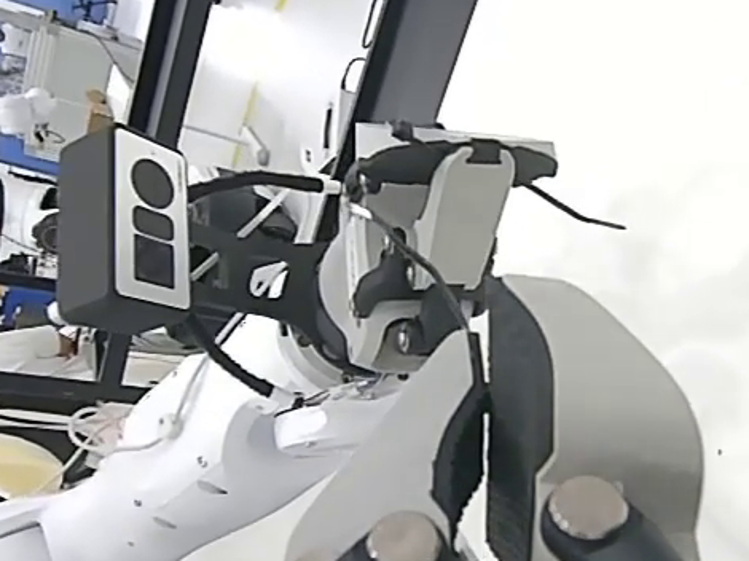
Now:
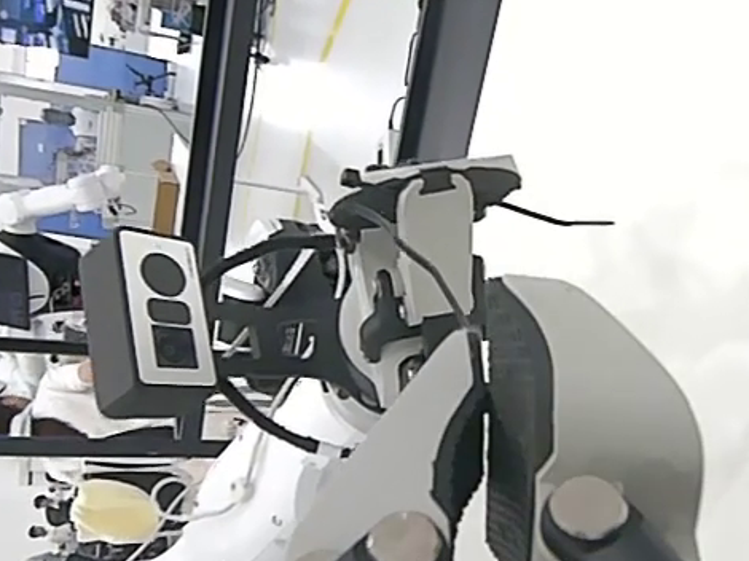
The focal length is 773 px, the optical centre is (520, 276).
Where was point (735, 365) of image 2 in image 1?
[689, 358]
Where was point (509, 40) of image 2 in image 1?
[490, 14]
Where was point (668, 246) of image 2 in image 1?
[634, 236]
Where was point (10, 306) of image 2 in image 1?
out of view
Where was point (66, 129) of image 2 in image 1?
out of view
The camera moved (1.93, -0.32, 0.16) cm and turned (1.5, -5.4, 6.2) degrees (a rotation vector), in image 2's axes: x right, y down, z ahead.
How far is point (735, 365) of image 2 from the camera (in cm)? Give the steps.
Same point in image 1: (689, 358)
Lens distortion: small
Without the rotation = (689, 358) rotated by (-1.5, 5.4, -6.2) degrees = (777, 358)
Shift in x = 777 − 735 = 42 px
Pixels from centre = 777 − 520 = 257 px
Depth = (focal length × move right − pixels from centre × move ahead) / shift = (773 × 1.93 − 257 × 0.16) / 42 = (1491.89 − 41.12) / 42 = 1450.77 / 42 = 34.5 cm
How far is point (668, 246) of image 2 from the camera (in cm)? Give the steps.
Same point in image 1: (634, 236)
Lens distortion: small
Without the rotation = (634, 236) rotated by (-1.5, 5.4, -6.2) degrees = (705, 239)
Shift in x = 705 − 668 = 37 px
Pixels from centre = 705 − 520 = 185 px
Depth = (focal length × move right − pixels from centre × move ahead) / shift = (773 × 1.93 − 185 × 0.16) / 37 = (1491.89 − 29.6) / 37 = 1462.29 / 37 = 39.5 cm
